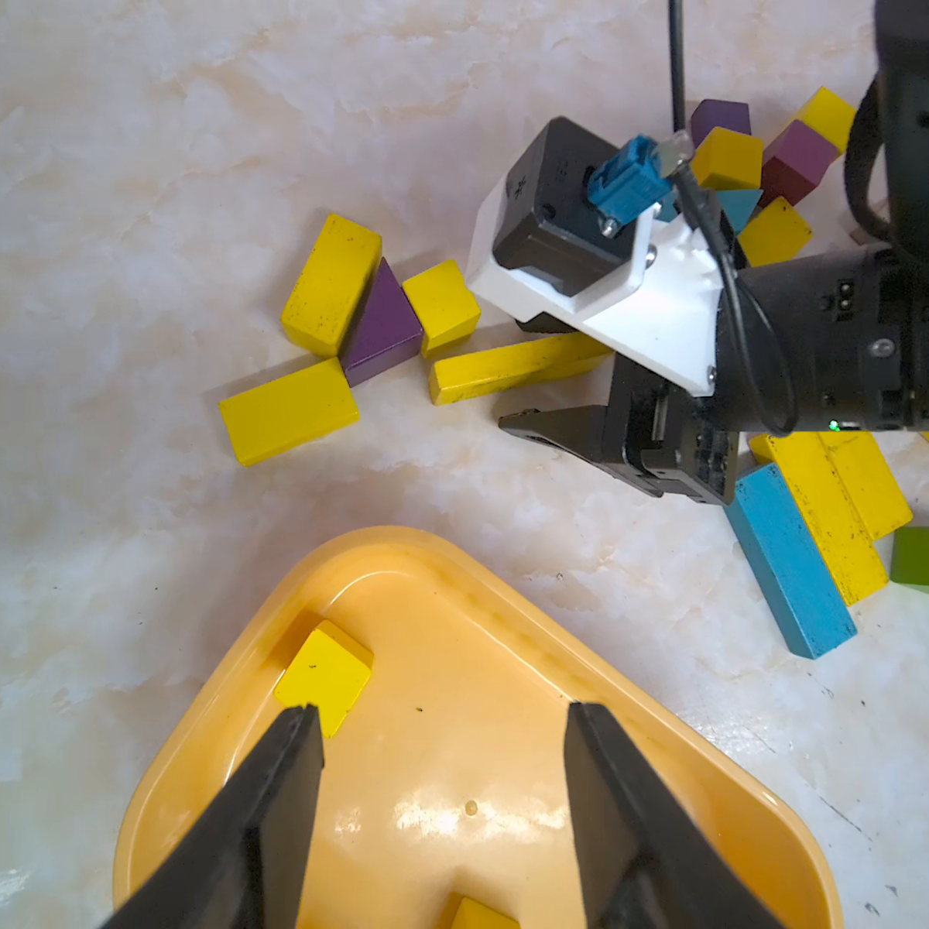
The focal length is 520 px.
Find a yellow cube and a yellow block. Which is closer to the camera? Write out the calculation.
Yellow cube: pixel (326, 675), depth ≈ 21.2 cm
Yellow block: pixel (289, 411), depth ≈ 24.7 cm
Depths: 21.2 < 24.7
Closer to the camera: yellow cube
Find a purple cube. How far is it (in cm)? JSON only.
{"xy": [728, 114], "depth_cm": 30.7}
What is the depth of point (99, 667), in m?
0.233
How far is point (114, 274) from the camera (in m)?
0.263
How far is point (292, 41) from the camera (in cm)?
29.7
